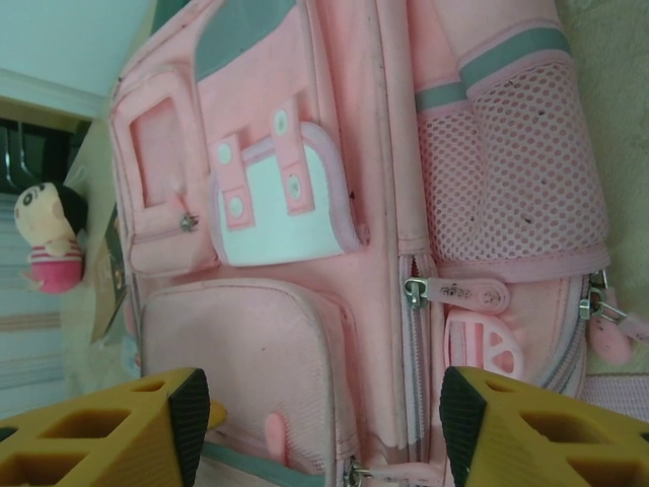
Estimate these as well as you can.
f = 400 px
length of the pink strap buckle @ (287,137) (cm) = 6
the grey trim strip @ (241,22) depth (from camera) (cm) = 24
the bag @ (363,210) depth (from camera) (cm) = 19
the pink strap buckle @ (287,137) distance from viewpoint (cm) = 21
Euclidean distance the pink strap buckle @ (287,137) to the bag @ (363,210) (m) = 0.06
